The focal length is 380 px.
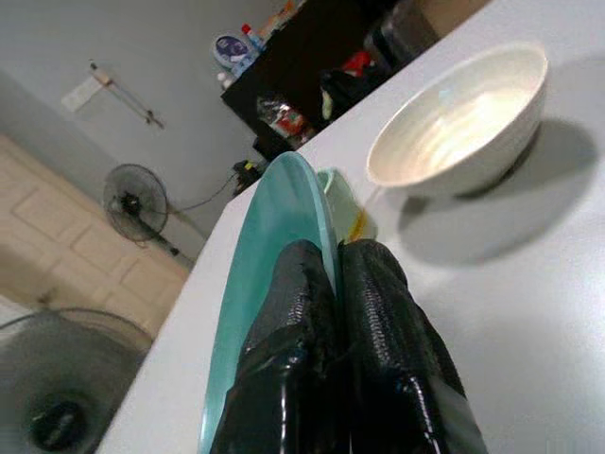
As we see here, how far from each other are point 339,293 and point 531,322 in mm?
194

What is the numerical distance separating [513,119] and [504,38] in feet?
0.85

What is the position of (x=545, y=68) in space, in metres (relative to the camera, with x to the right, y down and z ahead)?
(0.161, -0.104, 0.252)

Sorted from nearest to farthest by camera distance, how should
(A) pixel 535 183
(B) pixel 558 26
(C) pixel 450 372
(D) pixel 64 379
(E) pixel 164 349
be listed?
(C) pixel 450 372, (A) pixel 535 183, (B) pixel 558 26, (E) pixel 164 349, (D) pixel 64 379

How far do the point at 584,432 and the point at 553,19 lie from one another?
1.311ft

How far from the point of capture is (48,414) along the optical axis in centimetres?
81.0

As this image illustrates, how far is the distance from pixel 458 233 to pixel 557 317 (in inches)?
4.15

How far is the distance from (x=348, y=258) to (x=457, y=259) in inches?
9.10

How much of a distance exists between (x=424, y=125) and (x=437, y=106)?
0.02m

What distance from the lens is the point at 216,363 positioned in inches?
10.08

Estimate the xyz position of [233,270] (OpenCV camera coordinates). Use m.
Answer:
(-0.046, 0.030, 0.256)

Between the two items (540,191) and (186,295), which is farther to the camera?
(186,295)

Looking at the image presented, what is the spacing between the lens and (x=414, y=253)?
327 mm

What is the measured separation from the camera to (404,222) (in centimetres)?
36.2

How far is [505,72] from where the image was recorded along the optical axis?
0.996 ft

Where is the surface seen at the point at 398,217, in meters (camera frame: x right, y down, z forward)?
(0.093, -0.008, 0.373)

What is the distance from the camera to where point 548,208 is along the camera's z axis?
257 millimetres

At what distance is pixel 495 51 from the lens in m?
0.31

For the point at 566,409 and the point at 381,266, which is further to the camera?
the point at 566,409

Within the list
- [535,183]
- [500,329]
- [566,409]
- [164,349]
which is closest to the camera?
[566,409]

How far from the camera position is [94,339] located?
0.87 m

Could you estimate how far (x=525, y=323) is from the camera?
8.74 inches

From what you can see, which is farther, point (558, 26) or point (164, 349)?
point (164, 349)
